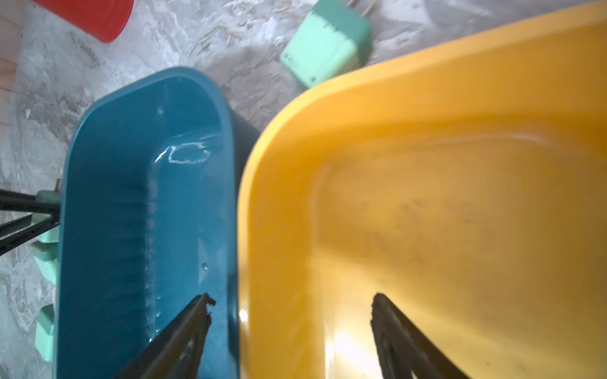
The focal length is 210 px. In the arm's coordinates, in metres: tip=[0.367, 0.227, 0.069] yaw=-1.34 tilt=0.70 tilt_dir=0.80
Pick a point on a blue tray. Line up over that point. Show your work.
Blue tray: at (159, 152)
Spot straight below the gripper: (328, 276)
Offset right in the picture ≈ -0.162 m
Offset up in the picture ≈ 0.094 m
Picture right, in the arm's axes = (cos(yaw), sin(yaw)) = (cos(-1.34), sin(-1.34)) = (0.229, -0.973)
Picture up, in the arm's axes = (-sin(yaw), cos(yaw)) = (0.973, 0.229)
Move = offset right × picture right + offset up × picture up = -0.162 × (0.229, -0.973) + 0.094 × (0.973, 0.229) = (0.054, 0.179) m
Target = tip + move = (0.367, 0.227) + (0.054, 0.179) = (0.421, 0.406) m
Distance to move = √(0.054² + 0.179²) = 0.187 m
Lined up before the move (within 0.02 m)? 0.187 ≥ 0.02, so no
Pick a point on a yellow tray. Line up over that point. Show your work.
Yellow tray: at (424, 184)
Spot straight below the gripper: (328, 276)
Offset right in the picture ≈ 0.059 m
Offset up in the picture ≈ 0.056 m
Picture right, in the arm's axes = (cos(yaw), sin(yaw)) = (cos(-1.34), sin(-1.34)) = (0.229, -0.973)
Picture up, in the arm's axes = (-sin(yaw), cos(yaw)) = (0.973, 0.229)
Move = offset right × picture right + offset up × picture up = 0.059 × (0.229, -0.973) + 0.056 × (0.973, 0.229) = (0.068, -0.045) m
Target = tip + move = (0.367, 0.227) + (0.068, -0.045) = (0.435, 0.182) m
Distance to move = √(0.068² + (-0.045)²) = 0.082 m
Lined up before the move (within 0.02 m)? 0.082 ≥ 0.02, so no
